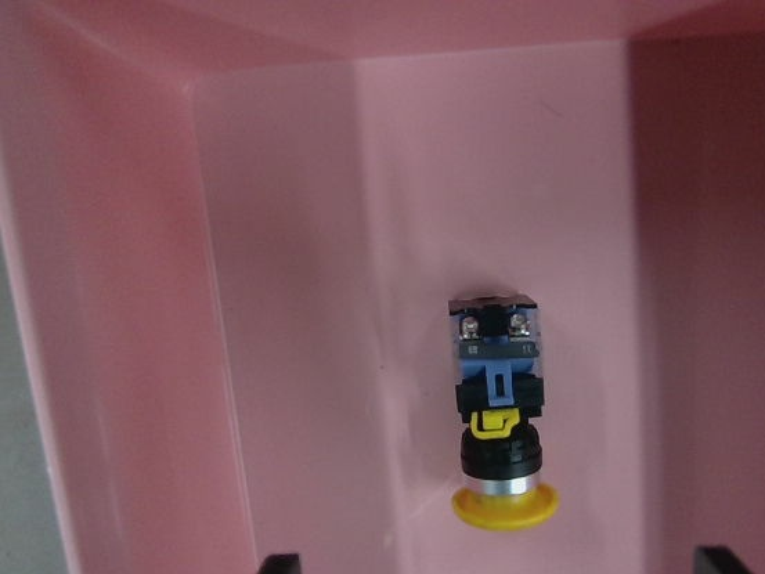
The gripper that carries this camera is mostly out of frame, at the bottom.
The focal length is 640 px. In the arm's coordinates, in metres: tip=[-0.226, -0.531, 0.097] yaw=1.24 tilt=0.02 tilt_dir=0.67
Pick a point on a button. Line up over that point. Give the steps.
Button: pixel (505, 422)
Going straight down, the gripper lands at: (478, 482)
Error right in the picture: about 0.009 m
Error up in the picture: about 0.022 m
Picture right, in the arm's axes = (cos(yaw), sin(yaw)) = (cos(1.24), sin(1.24)) = (0.325, 0.946)
Picture up, in the arm's axes = (-sin(yaw), cos(yaw)) = (-0.946, 0.325)
Move = error right * picture right + error up * picture up = 0.009 * (0.325, 0.946) + 0.022 * (-0.946, 0.325) = (-0.018, 0.016) m
Goal = tip + move = (-0.226, -0.531) + (-0.018, 0.016) = (-0.244, -0.515) m
Length of the move = sqrt((-0.018)^2 + 0.016^2) = 0.024 m
Lined up before the move (within 0.02 m)? 0.024 >= 0.02, so no
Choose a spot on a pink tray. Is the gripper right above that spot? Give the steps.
Pink tray: pixel (140, 347)
Going straight down, the gripper lands at: (478, 482)
Error right in the picture: about -0.103 m
Error up in the picture: about 0.053 m
Picture right, in the arm's axes = (cos(yaw), sin(yaw)) = (cos(1.24), sin(1.24)) = (0.325, 0.946)
Picture up, in the arm's axes = (-sin(yaw), cos(yaw)) = (-0.946, 0.325)
Move = error right * picture right + error up * picture up = -0.103 * (0.325, 0.946) + 0.053 * (-0.946, 0.325) = (-0.084, -0.080) m
Goal = tip + move = (-0.226, -0.531) + (-0.084, -0.080) = (-0.310, -0.611) m
Length of the move = sqrt((-0.084)^2 + (-0.080)^2) = 0.116 m
Lined up (within 0.02 m)? 0.116 >= 0.02, so no
